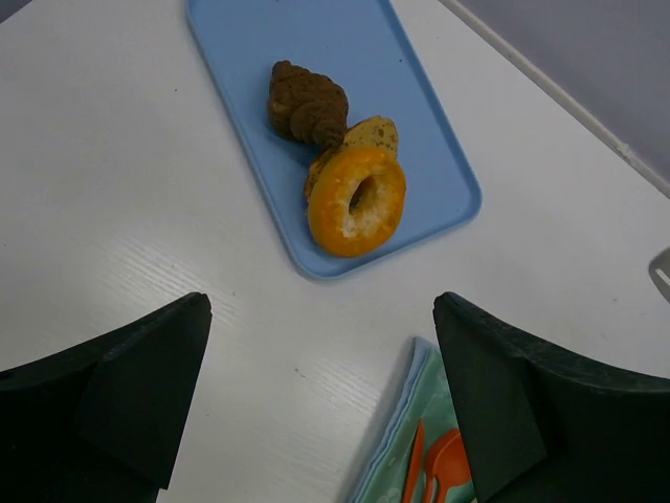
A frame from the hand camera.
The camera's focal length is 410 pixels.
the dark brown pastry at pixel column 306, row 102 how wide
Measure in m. Just about 0.067 m.
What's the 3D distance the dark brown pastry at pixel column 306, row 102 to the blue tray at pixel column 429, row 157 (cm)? Estimated: 15.5 cm.
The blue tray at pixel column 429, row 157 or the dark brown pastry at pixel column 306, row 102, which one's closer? That would be the dark brown pastry.
